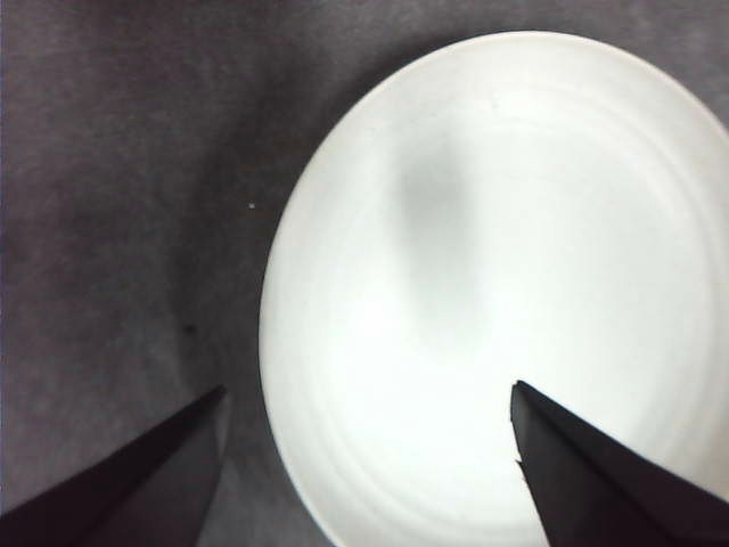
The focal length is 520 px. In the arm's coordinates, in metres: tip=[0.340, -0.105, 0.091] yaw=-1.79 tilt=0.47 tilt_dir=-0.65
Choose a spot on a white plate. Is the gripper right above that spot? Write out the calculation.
White plate: at (509, 217)
Where the gripper would land: (340, 368)
Offset right in the image ≈ 0.068 m
Offset up in the image ≈ 0.056 m
Image right, in the arm's axes = (cos(yaw), sin(yaw)) = (cos(-1.79), sin(-1.79)) = (-0.217, -0.976)
Image up, in the arm's axes = (-sin(yaw), cos(yaw)) = (0.976, -0.217)
Move = offset right * image right + offset up * image up = 0.068 * (-0.217, -0.976) + 0.056 * (0.976, -0.217) = (0.040, -0.079) m
Target = tip + move = (0.340, -0.105) + (0.040, -0.079) = (0.380, -0.184) m
Length of the move = sqrt(0.040^2 + (-0.079)^2) = 0.089 m
Lined up (within 0.02 m)? 0.089 >= 0.02, so no
